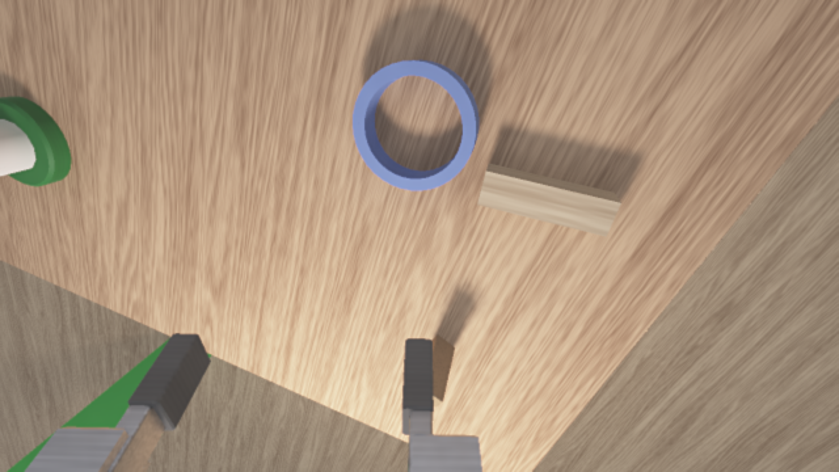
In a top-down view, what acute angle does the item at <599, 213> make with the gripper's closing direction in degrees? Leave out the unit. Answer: 9
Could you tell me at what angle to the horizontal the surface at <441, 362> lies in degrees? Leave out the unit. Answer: 90
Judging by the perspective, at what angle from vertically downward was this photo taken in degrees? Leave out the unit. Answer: 28
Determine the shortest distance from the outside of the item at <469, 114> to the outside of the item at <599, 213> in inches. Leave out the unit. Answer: 0.6
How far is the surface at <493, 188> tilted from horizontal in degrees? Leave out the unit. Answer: 0
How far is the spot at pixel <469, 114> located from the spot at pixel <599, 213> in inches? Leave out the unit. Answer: 4.7
